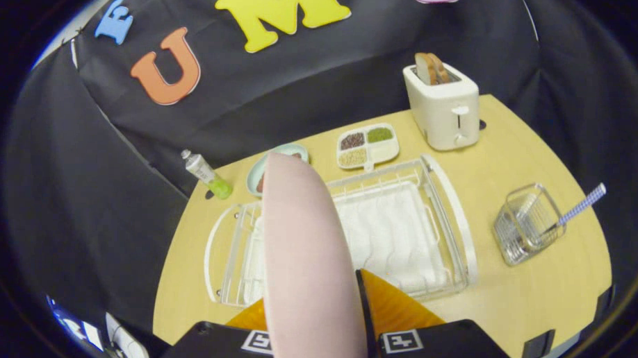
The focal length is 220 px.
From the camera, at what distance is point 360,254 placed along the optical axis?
356 mm

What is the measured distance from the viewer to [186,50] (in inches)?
20.78

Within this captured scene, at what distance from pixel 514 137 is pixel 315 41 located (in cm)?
63.2

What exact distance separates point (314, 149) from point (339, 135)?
3.67 inches

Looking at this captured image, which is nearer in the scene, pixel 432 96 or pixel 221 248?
pixel 432 96

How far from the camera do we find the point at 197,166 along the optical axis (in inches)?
22.29

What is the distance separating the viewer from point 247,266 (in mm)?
425

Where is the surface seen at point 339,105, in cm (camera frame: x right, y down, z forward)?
(6.6, -29.0, 72.4)

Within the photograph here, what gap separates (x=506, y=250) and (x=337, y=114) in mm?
682

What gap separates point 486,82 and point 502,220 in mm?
681

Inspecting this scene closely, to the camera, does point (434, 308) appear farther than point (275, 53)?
No

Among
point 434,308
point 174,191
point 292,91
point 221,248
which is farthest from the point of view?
point 174,191

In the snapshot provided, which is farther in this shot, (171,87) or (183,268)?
(171,87)

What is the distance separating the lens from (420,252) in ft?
1.020

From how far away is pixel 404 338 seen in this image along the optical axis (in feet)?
0.184

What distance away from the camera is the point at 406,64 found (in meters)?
0.593

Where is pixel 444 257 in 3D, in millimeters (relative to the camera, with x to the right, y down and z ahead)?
(196, 141, 292)

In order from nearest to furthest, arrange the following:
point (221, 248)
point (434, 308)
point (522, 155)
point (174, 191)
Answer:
point (434, 308)
point (522, 155)
point (221, 248)
point (174, 191)

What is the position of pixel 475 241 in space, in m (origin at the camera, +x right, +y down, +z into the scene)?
(0.261, 0.120, 0.297)

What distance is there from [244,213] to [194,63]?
0.614 meters

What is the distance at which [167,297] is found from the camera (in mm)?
473

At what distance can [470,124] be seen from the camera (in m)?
0.374

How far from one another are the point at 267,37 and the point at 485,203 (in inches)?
29.85
